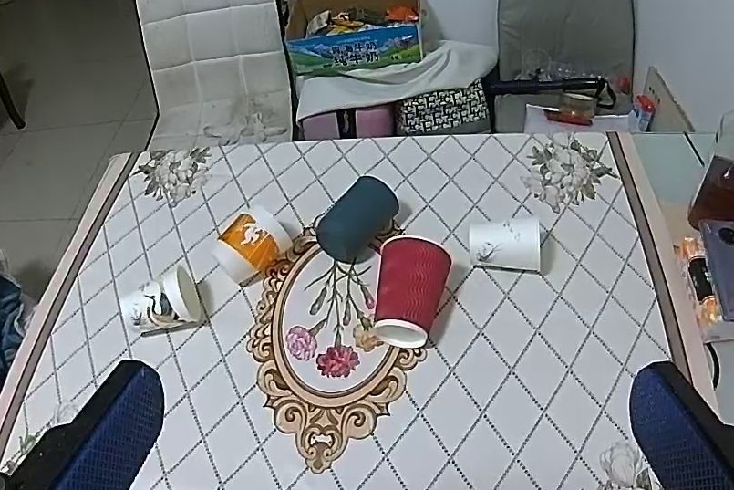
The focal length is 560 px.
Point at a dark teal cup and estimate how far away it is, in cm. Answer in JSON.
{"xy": [356, 217], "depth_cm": 72.5}
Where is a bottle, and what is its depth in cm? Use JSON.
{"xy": [728, 168], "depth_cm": 68.8}
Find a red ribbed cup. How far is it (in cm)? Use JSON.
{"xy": [409, 289], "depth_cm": 63.7}
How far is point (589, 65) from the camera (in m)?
1.505
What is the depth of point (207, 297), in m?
0.719
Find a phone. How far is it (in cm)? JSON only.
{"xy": [733, 269], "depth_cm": 61.8}
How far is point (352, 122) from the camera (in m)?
1.471
